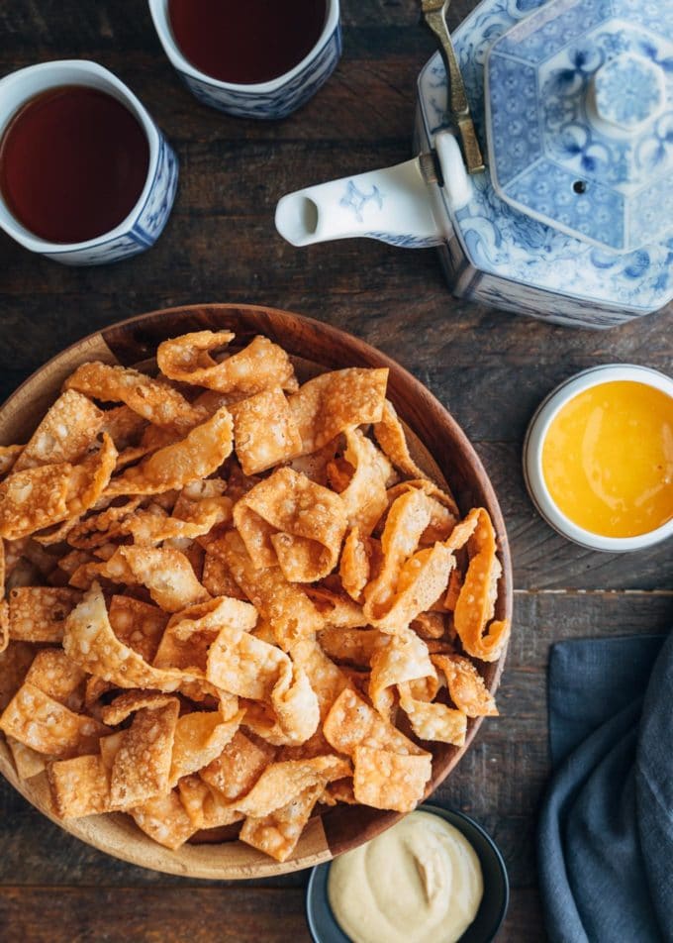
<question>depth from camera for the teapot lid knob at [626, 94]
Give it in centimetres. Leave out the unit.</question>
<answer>46.9</answer>
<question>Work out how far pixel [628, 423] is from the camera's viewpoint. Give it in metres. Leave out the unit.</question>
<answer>0.621</answer>
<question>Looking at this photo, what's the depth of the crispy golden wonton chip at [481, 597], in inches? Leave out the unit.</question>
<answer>22.0</answer>
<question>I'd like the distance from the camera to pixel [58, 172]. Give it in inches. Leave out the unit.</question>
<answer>23.2</answer>
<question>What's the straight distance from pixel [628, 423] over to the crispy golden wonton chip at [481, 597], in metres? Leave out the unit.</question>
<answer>0.119</answer>
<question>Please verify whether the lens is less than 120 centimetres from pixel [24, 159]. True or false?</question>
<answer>true</answer>
